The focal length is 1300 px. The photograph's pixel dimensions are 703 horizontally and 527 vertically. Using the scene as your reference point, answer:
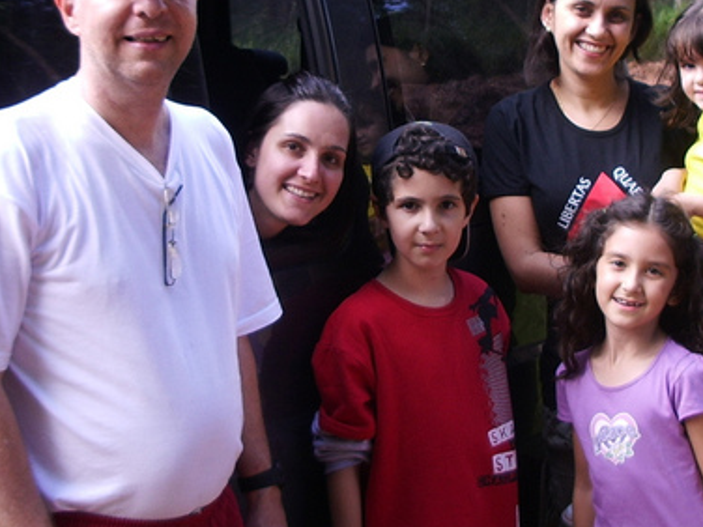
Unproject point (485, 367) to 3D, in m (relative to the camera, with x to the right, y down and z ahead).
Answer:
(0.27, 0.21, 2.66)

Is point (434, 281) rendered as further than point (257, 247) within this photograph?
Yes

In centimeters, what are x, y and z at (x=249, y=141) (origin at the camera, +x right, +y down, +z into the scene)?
(-20, -24, 257)

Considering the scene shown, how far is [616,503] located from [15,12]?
147cm

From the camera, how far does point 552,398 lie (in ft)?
9.97

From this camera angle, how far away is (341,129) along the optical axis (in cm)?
249

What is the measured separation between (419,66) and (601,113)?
1.44 feet

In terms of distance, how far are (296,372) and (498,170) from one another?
719 mm

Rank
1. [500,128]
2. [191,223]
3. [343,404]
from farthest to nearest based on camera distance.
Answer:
[500,128]
[343,404]
[191,223]

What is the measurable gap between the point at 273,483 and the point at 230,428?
13.1 inches

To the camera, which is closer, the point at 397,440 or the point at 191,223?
the point at 191,223

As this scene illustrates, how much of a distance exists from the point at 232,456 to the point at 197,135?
1.64 feet

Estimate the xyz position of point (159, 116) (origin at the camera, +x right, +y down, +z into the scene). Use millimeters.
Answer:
(-291, -223, 1967)

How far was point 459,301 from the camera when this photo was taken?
8.65ft

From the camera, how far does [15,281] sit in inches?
68.0

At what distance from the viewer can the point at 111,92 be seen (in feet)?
6.07

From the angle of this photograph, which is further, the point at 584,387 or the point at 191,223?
the point at 584,387

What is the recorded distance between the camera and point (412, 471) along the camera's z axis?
254 centimetres

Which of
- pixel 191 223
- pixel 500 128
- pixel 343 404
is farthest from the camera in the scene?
pixel 500 128

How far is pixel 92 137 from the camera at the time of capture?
1821 millimetres

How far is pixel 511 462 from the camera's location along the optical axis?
2646mm

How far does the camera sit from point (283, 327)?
248cm

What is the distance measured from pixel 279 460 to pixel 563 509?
803 mm
